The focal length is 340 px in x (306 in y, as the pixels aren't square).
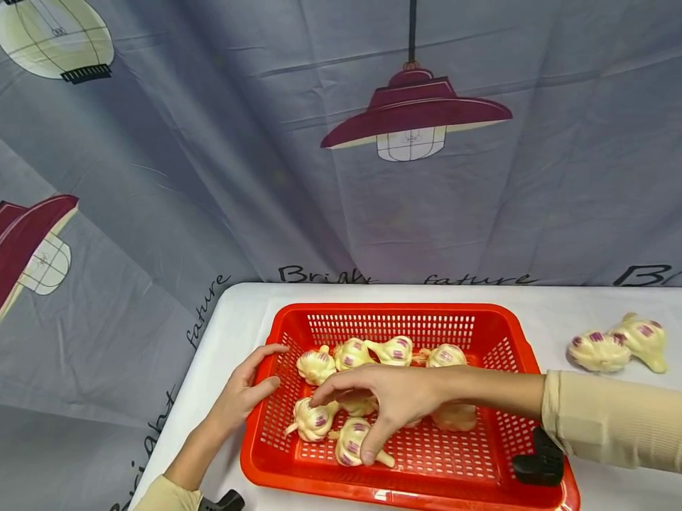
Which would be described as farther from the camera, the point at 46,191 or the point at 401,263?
the point at 401,263

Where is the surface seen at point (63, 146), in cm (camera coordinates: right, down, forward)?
(-33.1, -14.5, 37.1)

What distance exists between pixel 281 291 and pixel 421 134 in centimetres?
43.5

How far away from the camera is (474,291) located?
0.633 meters

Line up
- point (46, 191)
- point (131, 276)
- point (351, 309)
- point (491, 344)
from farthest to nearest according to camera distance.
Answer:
point (351, 309) → point (491, 344) → point (131, 276) → point (46, 191)

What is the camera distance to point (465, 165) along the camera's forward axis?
1.428 ft

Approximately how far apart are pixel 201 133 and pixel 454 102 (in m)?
0.296

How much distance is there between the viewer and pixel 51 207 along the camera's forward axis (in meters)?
0.349

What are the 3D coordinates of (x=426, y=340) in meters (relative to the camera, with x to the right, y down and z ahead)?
(0.136, 0.153, 0.562)

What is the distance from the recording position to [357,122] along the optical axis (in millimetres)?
388

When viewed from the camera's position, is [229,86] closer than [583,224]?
Yes

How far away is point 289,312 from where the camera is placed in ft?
1.751

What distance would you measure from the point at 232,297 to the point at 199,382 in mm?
202

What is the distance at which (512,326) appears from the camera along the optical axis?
47.0 cm

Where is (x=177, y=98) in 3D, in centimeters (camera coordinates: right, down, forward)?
(-18.8, -20.2, 37.1)

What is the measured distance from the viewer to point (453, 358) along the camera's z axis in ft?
1.619

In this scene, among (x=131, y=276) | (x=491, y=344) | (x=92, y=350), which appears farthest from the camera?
(x=491, y=344)

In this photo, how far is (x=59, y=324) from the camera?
1.125 ft

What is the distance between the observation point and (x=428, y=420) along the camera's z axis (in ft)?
1.637

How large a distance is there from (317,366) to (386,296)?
0.611 ft

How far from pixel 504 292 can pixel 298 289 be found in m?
0.378

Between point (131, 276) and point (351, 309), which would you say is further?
point (351, 309)

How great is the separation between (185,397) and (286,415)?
0.689 ft
